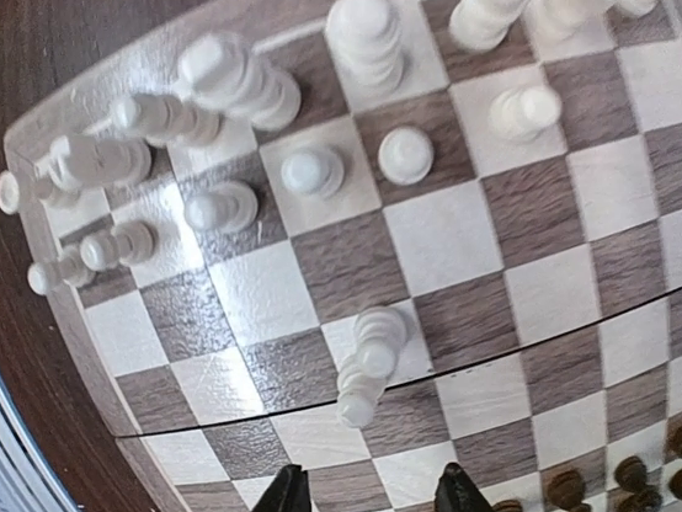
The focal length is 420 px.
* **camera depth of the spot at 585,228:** 0.118 metres.
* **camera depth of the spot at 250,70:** 0.078 metres.
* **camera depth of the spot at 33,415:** 0.197 metres.
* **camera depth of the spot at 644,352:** 0.124 metres.
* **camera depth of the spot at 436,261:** 0.126 metres.
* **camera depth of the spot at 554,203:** 0.118 metres.
